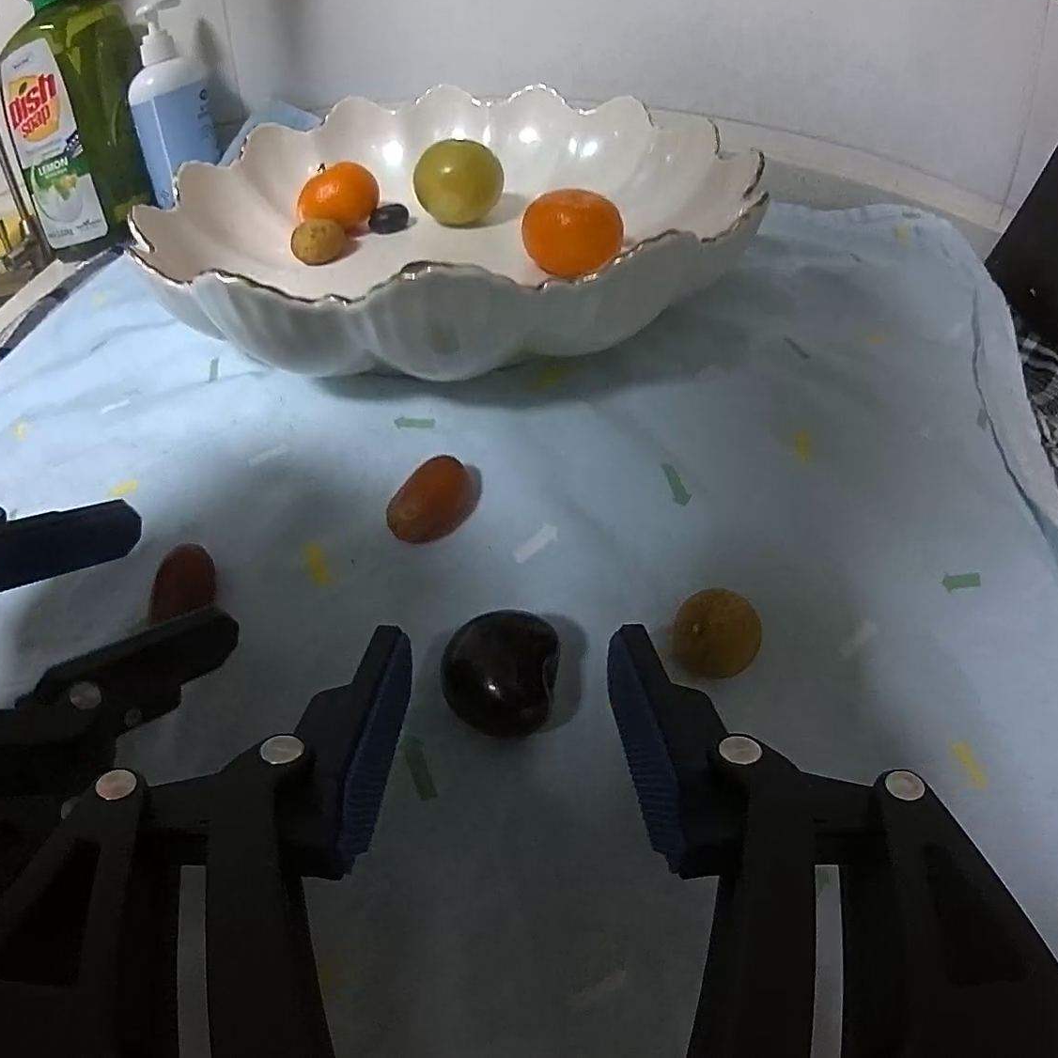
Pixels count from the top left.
Which side of the blue pump bottle near (165,100), right or left, should a spoon go if it must sit between the blue pump bottle near (165,100) and the dark plum in the picture?
A) left
B) right
Answer: B)
If the camera were pointing due south, would the blue pump bottle near (165,100) be east or west of the orange-red date?
A) west
B) east
Answer: B)
In pixel coordinates with the origin at the top-left and y increasing downward, which has the larger y value: the blue pump bottle near (165,100) or the orange-red date?
A) the orange-red date
B) the blue pump bottle
Answer: A)
If a robot sorting these two by position mixed up its rule and ordered them right-to-left instead of left-to-right, which comes first, the tan round fruit near (716,631) or the orange-red date?
A) the orange-red date
B) the tan round fruit
Answer: B)
In a depth map coloured red for near and blue for far, would the orange-red date be redder than the blue pump bottle near (165,100)?
A) no
B) yes
Answer: B)
If the dark plum were moved to exactly where the blue pump bottle near (165,100) is, would it look bigger in the photo?
A) no
B) yes
Answer: A)
